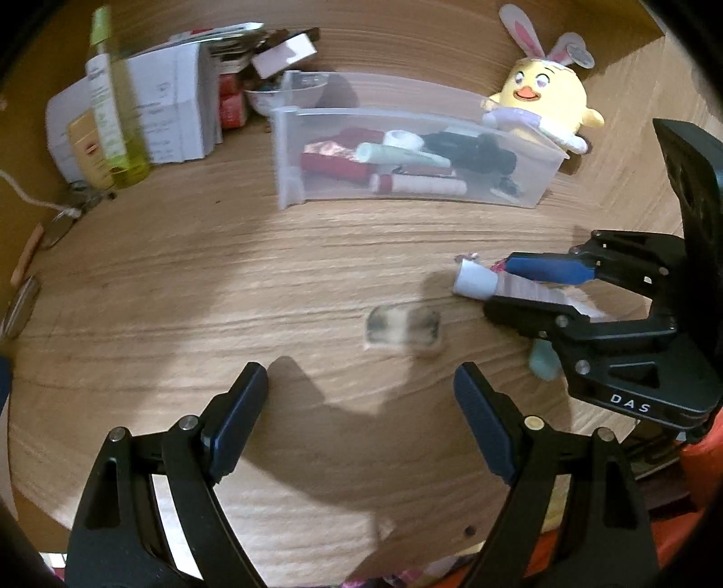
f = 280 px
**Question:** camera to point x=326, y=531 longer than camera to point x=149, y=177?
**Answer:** nope

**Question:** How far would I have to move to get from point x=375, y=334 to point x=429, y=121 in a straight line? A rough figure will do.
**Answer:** 14 cm

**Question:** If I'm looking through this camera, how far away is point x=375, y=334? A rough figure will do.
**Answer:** 14 cm

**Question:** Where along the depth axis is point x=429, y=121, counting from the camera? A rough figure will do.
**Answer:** 16 cm

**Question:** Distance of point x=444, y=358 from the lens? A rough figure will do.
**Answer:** 14 cm

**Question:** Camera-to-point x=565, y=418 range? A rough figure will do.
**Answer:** 12 cm

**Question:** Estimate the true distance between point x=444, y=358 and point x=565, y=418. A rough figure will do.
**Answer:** 9 cm

